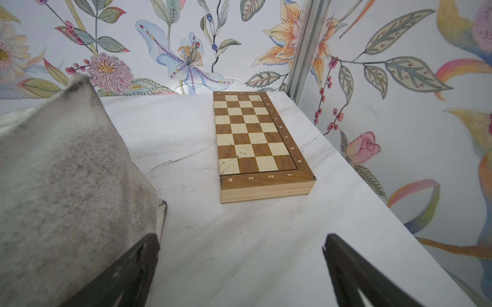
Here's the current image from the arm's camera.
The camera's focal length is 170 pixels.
Question: lateral delta fingertips to the chessboard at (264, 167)
Give it in cm. Round it.
Answer: right 3

Question: How far must the jaws travel forward to reach the level of the chessboard (cm)? Round it.
Answer: 13

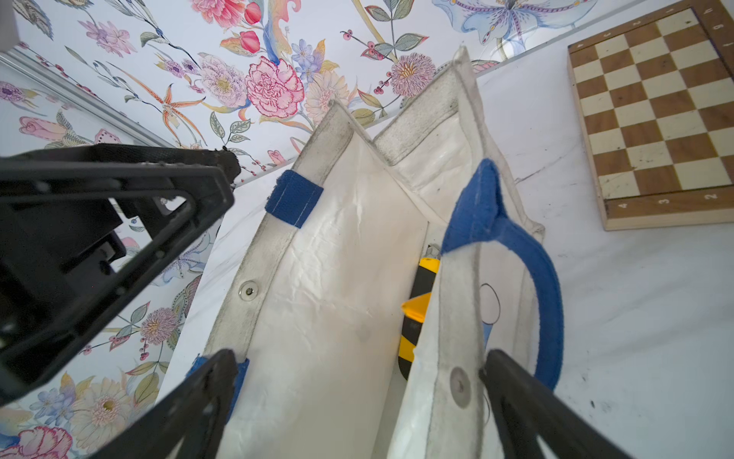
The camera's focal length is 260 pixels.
Question: lateral delta fingertips to the chessboard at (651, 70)
Give it in cm. Round it.
Answer: right 31

Question: How far must the jaws travel forward to reach the level of the chessboard (cm)? Round it.
Answer: 25

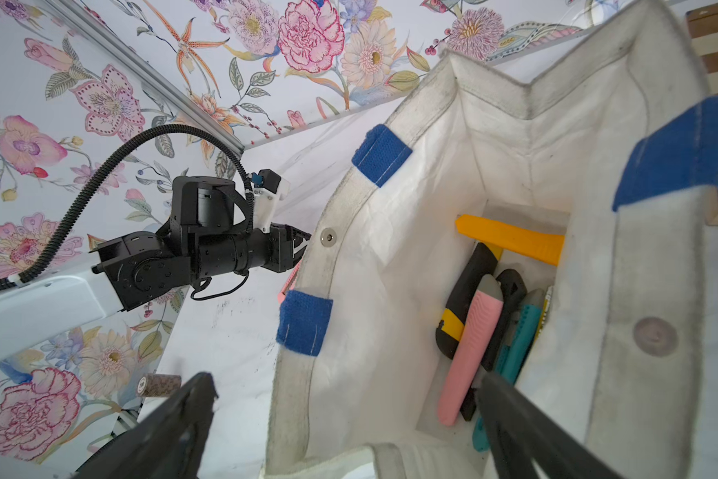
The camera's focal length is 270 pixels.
Question: lateral delta fingertips to the white cloth pouch
Give it in cm. Round it.
Answer: right 15

Question: How far must the jaws travel forward to reach the level of the white cloth pouch (cm)? Round it.
Answer: 10

